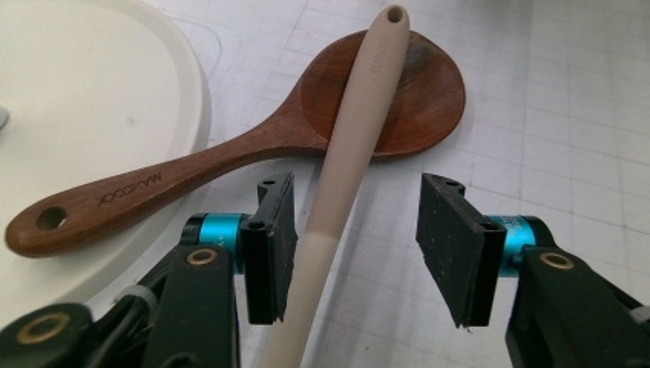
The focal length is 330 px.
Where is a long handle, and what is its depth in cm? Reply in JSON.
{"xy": [371, 88], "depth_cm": 14.7}
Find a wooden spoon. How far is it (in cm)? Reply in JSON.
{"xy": [85, 213], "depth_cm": 12.5}
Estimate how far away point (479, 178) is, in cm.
16.5
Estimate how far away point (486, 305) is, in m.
0.075
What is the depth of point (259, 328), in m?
0.125
